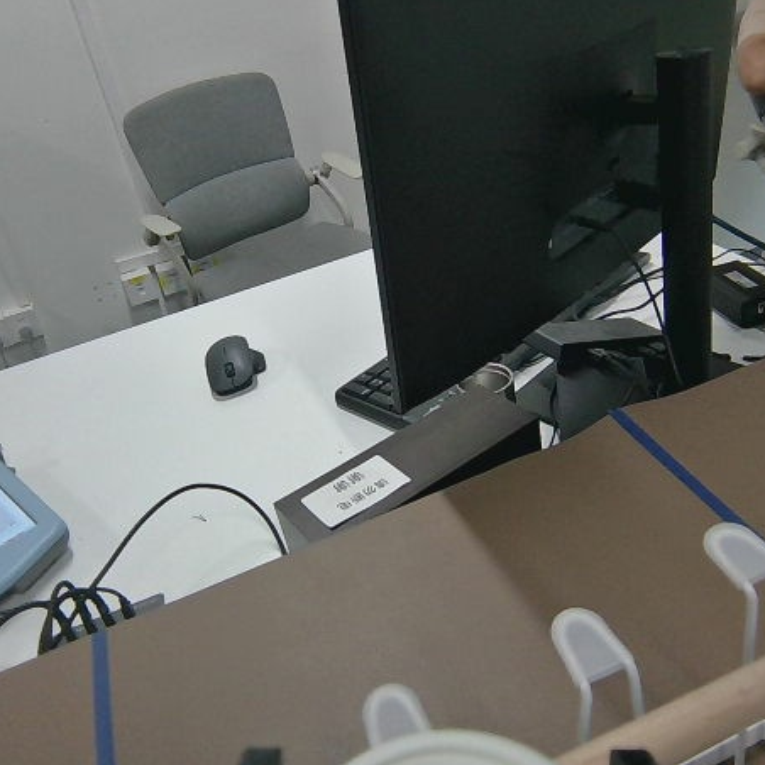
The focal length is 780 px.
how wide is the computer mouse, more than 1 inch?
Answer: yes
